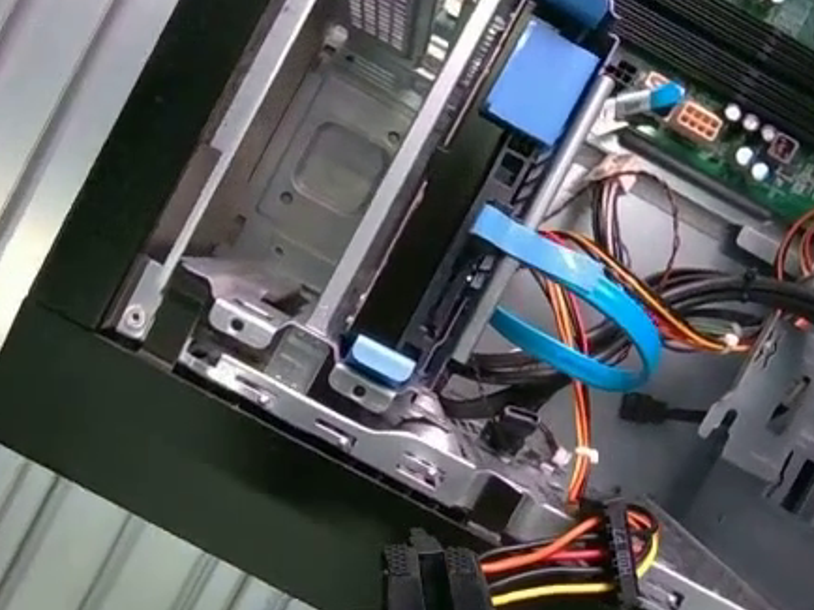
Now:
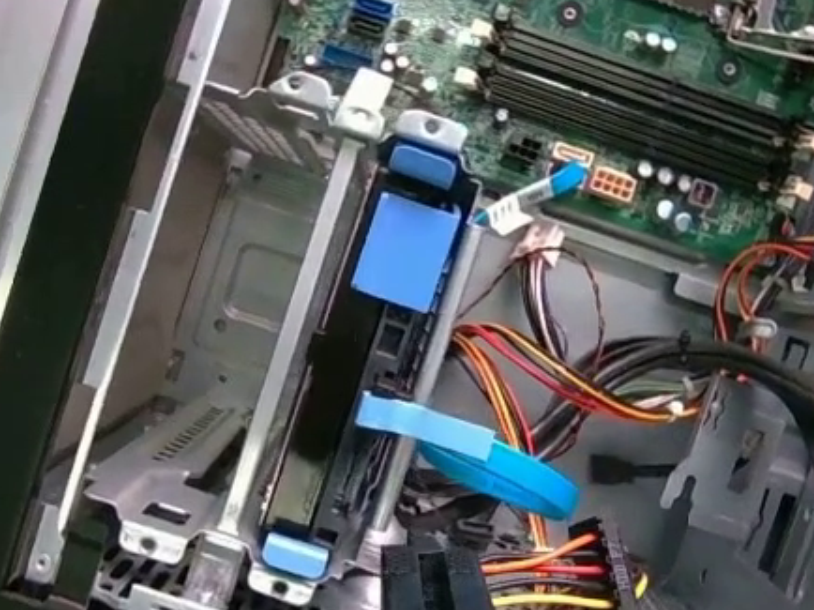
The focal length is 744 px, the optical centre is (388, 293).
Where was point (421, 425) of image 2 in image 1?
[530, 249]
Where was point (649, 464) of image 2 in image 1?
[682, 408]
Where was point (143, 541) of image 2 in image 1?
[233, 322]
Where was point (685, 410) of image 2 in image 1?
[739, 345]
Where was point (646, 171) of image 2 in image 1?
[733, 115]
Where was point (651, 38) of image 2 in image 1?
out of view
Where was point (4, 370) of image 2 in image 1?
[140, 113]
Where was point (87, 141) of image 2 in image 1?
out of view
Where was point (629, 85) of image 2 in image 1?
[730, 29]
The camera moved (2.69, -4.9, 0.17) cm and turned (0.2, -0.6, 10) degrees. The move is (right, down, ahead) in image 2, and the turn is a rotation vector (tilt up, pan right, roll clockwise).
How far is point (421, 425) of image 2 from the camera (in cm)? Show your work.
Same point in image 1: (530, 249)
Lens distortion: small
Corrected for the turn = (530, 249) rotated by (-0.2, 0.6, -10) degrees = (528, 227)
Parallax in y = 227 - 425 = -198 px
Pixels from centre = 227 - 293 = -66 px
Depth = (focal length · move down - pixels from centre · move ahead) / parallax = (744 · (-4.9) - (-66) · 0.17) / (-198) = (-3645.6 - (-11.22)) / (-198) = -3634.38 / (-198) = 18.4 cm
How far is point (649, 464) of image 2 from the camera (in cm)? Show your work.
Same point in image 1: (682, 408)
Lens distortion: small
Corrected for the turn = (682, 408) rotated by (-0.2, 0.6, -10) degrees = (707, 357)
Parallax in y = 357 - 464 = -107 px
Pixels from centre = 357 - 293 = 64 px
Depth = (focal length · move down - pixels from centre · move ahead) / parallax = (744 · (-4.9) - 64 · 0.17) / (-107) = (-3645.6 - 10.88) / (-107) = -3656.48 / (-107) = 34.2 cm
